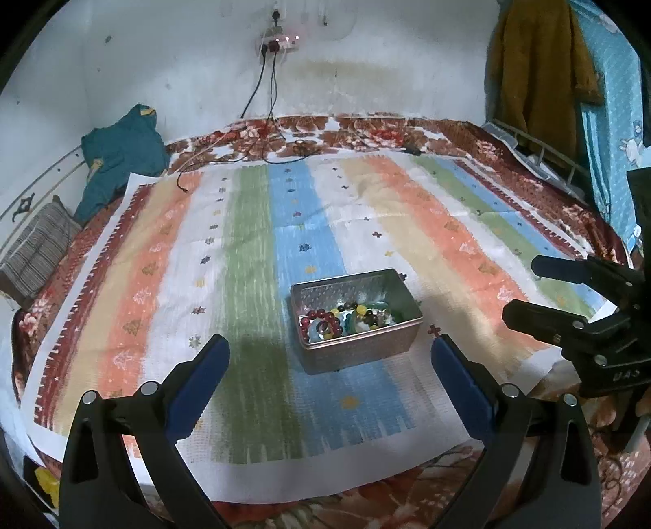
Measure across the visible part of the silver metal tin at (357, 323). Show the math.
True span ≈ 11.5 cm
Endpoints: (349, 275), (364, 363)
Span in pixels = √((364 − 349)² + (363 − 275)²) = 89 px
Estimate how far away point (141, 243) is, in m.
0.465
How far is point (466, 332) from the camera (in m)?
0.316
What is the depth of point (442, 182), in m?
0.703
